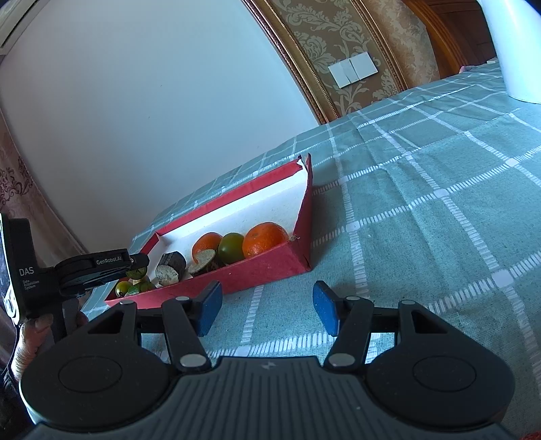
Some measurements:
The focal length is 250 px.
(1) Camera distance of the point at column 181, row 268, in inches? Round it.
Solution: The estimated depth of the point at column 181, row 268 from the camera is 12 inches.
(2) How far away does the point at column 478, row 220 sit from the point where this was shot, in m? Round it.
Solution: From the lens, the point at column 478, row 220 is about 0.14 metres away.
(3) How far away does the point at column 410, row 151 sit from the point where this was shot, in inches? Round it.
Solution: Seen from the camera, the point at column 410, row 151 lies at a depth of 11 inches.
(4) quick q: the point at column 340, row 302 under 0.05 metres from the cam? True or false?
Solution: False
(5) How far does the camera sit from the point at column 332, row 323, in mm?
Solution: The distance from the camera to the point at column 332, row 323 is 97 millimetres.
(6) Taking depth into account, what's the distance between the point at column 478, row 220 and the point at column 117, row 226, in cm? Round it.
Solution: In the real scene, the point at column 478, row 220 and the point at column 117, row 226 are separated by 123 centimetres, point to point.
